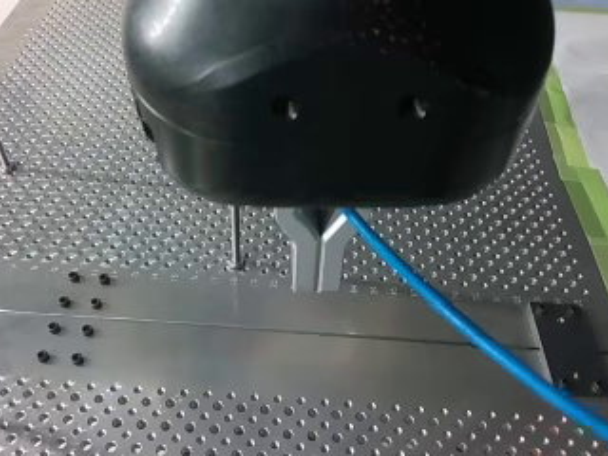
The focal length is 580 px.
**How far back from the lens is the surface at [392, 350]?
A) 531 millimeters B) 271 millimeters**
A

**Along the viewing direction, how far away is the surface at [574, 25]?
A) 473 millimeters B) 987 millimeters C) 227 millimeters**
B

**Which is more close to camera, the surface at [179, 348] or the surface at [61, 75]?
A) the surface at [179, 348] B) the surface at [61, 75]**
A

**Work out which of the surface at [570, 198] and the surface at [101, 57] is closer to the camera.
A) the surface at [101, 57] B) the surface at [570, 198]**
B

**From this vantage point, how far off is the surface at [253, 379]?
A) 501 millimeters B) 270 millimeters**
A

